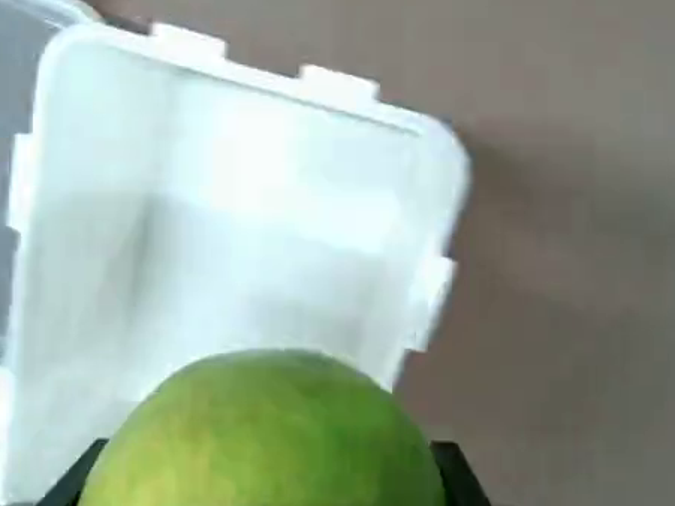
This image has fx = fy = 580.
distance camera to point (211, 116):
0.29m.
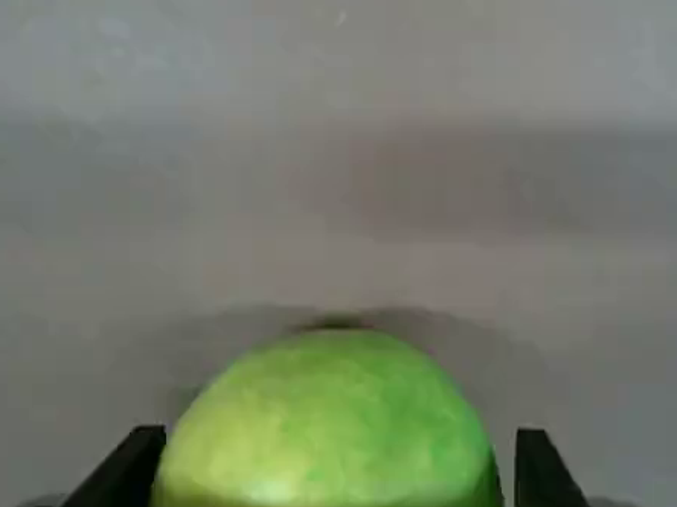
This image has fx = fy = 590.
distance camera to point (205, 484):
0.11m.
